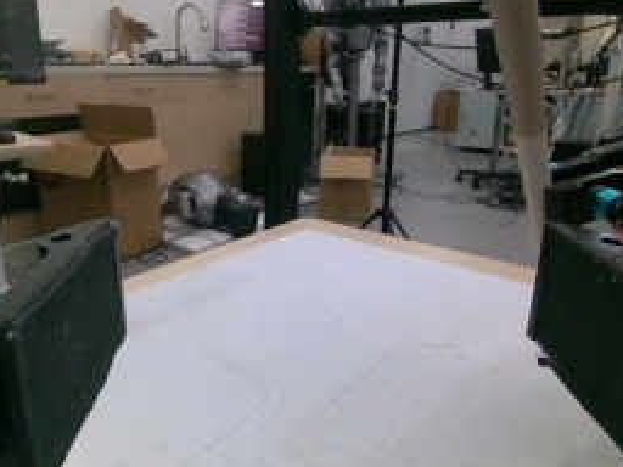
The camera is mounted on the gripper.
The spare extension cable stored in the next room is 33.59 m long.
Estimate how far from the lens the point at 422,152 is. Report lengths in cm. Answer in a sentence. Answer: The estimated depth of the point at 422,152 from the camera is 485.0 cm.
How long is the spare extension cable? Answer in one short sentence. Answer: The spare extension cable is 33.59 m long.
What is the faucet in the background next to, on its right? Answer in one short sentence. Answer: The faucet is next to a screen that looks pinkish-purple.
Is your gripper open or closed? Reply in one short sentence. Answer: My gripper is open.
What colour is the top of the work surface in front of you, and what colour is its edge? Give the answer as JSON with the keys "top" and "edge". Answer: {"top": "white", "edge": "light tan"}
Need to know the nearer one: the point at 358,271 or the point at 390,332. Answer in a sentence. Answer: Of the point at 358,271 and the point at 390,332, the one in front from the camera's view is the point at 390,332.
